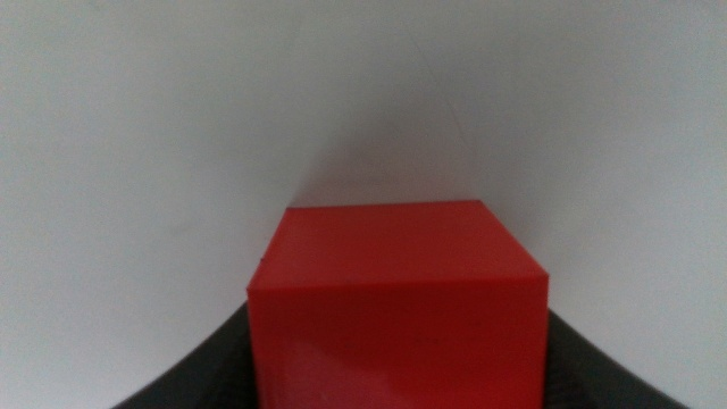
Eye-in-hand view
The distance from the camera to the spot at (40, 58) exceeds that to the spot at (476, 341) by 3.0 cm.
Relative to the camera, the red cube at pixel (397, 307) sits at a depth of 9.2 cm.
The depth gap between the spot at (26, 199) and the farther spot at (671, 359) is 2.5 cm.
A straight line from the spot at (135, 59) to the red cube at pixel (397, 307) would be 8.8 cm long.
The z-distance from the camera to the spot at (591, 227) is 14.5 cm.
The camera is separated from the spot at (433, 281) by 9.2 cm.
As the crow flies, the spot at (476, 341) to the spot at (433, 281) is 1.4 cm.
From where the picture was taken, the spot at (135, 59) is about 12.5 cm away.
